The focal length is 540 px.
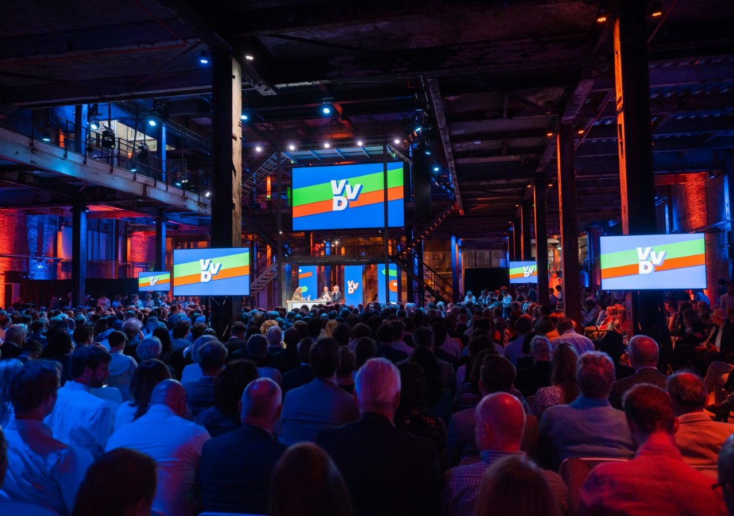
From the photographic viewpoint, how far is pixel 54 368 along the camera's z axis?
281 centimetres

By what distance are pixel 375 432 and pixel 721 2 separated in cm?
831

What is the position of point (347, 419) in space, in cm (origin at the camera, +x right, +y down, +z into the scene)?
(-12, 105, 349)

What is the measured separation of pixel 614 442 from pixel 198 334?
5.68 metres

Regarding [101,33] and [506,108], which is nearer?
[101,33]

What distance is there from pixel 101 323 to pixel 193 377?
3.76 metres

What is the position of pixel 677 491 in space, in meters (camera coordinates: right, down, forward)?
(1.15, 0.86, 1.99)

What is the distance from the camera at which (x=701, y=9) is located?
7688 millimetres

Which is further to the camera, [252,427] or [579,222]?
[579,222]

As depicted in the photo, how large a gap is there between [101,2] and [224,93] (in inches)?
84.5

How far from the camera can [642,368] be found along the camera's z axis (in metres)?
4.22

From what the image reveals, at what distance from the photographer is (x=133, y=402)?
345cm

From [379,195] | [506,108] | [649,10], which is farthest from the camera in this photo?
[379,195]

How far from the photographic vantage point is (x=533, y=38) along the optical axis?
842 centimetres

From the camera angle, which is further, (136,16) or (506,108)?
(506,108)

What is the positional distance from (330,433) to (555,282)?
3739 cm

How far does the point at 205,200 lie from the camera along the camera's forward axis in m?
26.5

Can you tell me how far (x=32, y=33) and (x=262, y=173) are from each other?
15493 millimetres

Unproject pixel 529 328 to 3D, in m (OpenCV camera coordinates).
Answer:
(2.08, 0.90, 6.88)

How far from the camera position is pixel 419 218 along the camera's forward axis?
2364cm

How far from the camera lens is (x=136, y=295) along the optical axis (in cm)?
2283

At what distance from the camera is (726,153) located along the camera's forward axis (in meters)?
15.6

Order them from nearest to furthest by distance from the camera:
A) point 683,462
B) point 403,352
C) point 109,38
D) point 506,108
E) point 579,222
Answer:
point 683,462, point 403,352, point 109,38, point 506,108, point 579,222
